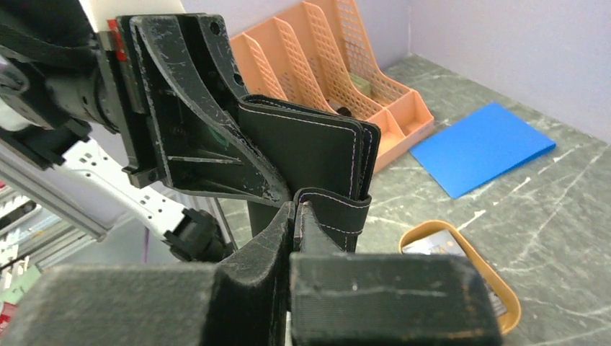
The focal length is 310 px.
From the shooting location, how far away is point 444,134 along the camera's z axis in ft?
2.278

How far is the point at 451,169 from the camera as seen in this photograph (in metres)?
0.634

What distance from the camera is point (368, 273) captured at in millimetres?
32

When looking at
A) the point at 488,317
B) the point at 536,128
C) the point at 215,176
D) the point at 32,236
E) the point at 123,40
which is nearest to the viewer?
the point at 488,317

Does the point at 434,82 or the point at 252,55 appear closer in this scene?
the point at 252,55

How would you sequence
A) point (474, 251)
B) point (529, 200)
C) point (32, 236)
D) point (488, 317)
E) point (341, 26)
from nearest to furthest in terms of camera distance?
point (488, 317) < point (474, 251) < point (529, 200) < point (341, 26) < point (32, 236)

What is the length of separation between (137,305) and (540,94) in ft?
2.705

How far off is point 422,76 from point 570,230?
52.3 cm

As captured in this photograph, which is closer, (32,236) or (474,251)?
(474,251)

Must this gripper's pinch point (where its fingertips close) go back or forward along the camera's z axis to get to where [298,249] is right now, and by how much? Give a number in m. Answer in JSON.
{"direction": "back", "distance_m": 0.059}

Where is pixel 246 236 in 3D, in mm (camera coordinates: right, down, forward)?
(-139, 139, 673)

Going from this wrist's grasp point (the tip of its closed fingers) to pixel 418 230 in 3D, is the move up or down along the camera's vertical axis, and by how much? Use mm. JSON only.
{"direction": "down", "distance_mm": 82}

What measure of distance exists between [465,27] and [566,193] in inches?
17.30

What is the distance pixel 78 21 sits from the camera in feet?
0.641

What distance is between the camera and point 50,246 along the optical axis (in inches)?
31.93

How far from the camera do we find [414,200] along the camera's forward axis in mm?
617

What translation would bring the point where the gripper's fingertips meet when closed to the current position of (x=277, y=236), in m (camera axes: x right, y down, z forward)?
(-0.005, 0.002, -0.050)

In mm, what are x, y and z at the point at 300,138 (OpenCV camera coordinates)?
(-6, -16, 157)

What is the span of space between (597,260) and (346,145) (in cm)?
54.4

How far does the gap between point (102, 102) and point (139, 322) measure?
0.218 m

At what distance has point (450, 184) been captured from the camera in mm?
615

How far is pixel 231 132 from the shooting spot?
169 millimetres

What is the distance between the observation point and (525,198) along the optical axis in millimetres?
558

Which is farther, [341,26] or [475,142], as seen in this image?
[341,26]

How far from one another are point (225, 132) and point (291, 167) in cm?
4.0

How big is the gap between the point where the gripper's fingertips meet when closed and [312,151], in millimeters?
31

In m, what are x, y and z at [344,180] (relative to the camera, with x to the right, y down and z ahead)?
(0.017, 0.004, 0.156)
